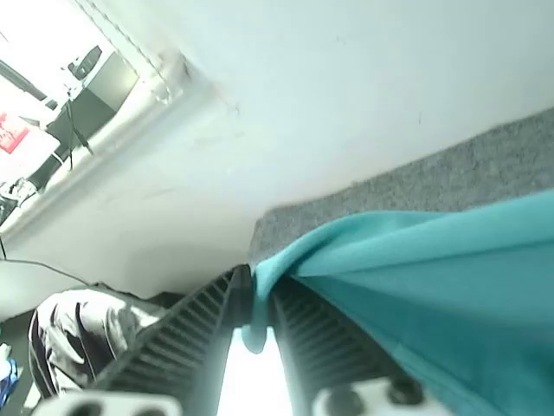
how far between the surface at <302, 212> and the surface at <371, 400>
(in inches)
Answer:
~19.0 inches
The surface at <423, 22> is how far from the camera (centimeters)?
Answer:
Estimated at 41.1 centimeters.
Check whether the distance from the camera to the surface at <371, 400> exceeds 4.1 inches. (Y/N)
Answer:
N.
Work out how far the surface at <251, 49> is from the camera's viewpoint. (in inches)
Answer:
About 17.9 inches from the camera.
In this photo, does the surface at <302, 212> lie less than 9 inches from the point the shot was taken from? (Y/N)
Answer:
N.
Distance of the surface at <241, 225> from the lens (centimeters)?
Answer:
Its depth is about 71.1 centimeters.
